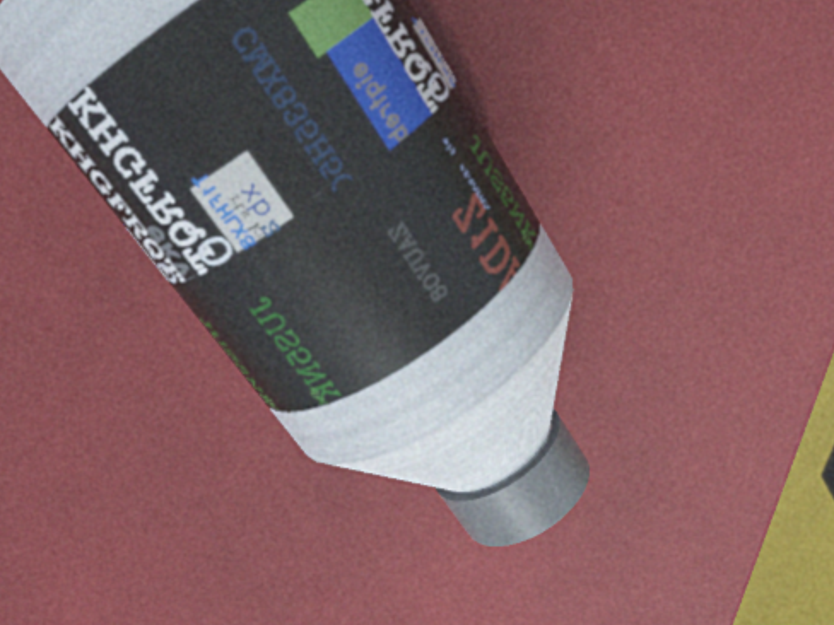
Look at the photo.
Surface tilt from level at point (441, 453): 36 degrees
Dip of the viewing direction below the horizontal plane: 67 degrees
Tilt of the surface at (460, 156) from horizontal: 60 degrees
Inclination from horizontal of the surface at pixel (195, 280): 37 degrees
